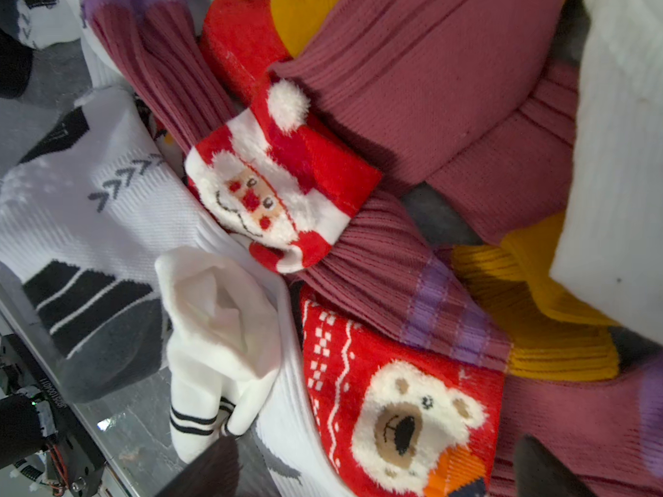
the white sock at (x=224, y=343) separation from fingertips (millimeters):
84
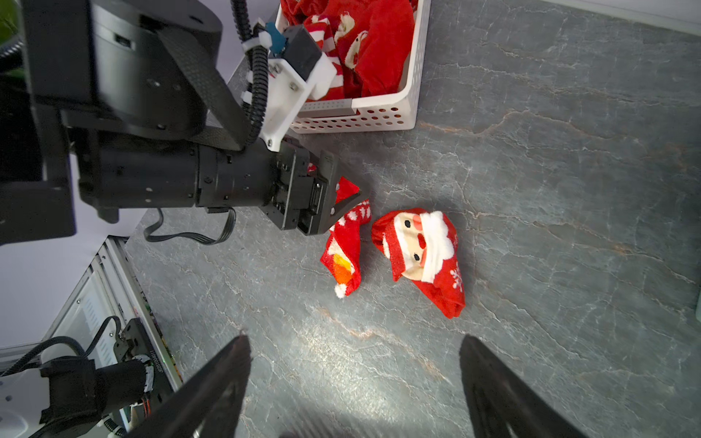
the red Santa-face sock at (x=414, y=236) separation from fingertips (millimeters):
184
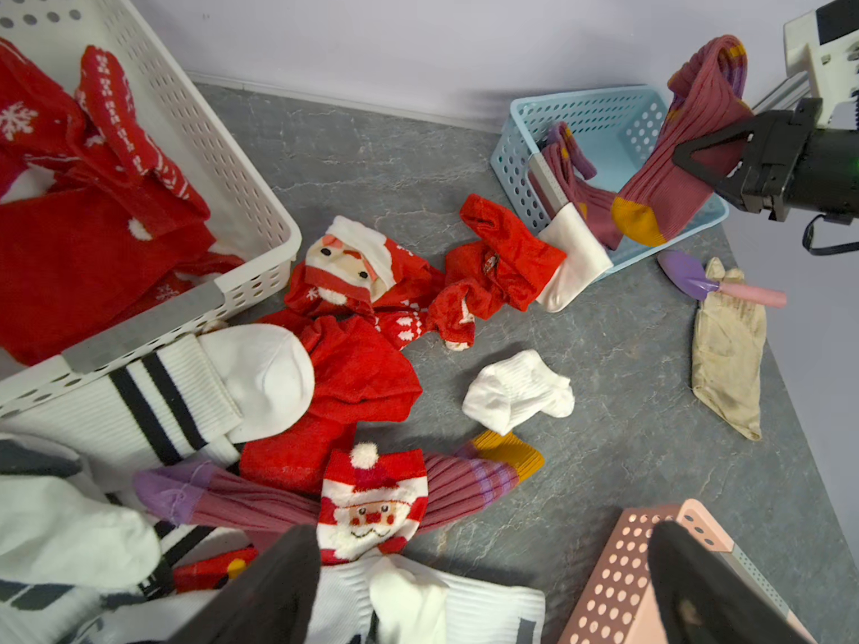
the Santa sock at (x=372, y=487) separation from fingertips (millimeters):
218
